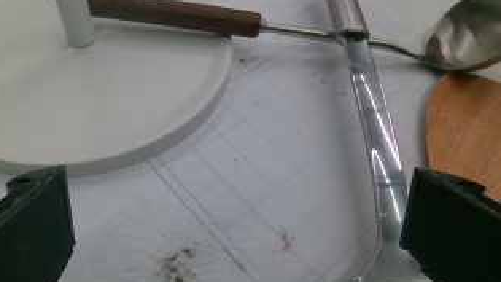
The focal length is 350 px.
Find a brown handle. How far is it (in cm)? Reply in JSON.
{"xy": [118, 5], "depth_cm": 23.2}
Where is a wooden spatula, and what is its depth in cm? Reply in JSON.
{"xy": [481, 113], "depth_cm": 22.2}
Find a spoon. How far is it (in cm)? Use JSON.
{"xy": [489, 26], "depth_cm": 23.1}
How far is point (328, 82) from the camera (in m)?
0.24
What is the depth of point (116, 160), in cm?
18.9
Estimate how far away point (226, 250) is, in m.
0.17
